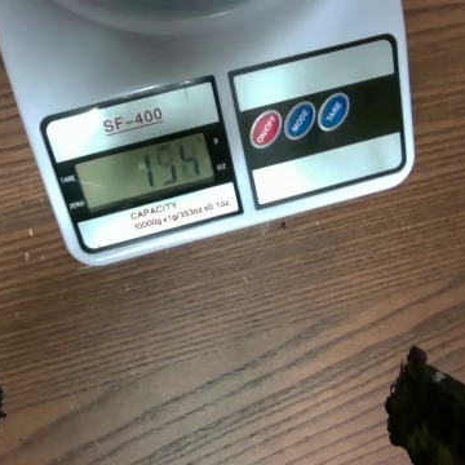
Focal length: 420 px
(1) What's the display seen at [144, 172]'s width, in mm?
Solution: about 19 mm
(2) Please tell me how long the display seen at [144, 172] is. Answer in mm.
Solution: about 51 mm
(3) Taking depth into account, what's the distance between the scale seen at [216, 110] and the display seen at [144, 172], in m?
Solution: about 0.037 m
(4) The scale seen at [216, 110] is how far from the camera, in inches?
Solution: about 6.4 in
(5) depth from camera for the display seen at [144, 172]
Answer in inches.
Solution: about 6.5 in
